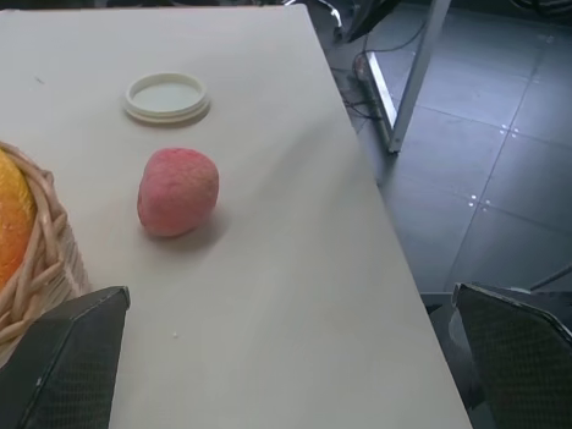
Need depth of the peach located at <179, 187> from the camera. Answer: Approx. 311mm.
Tell me the width of the peach located at <179, 187> in the real world. Answer: Approx. 53mm.
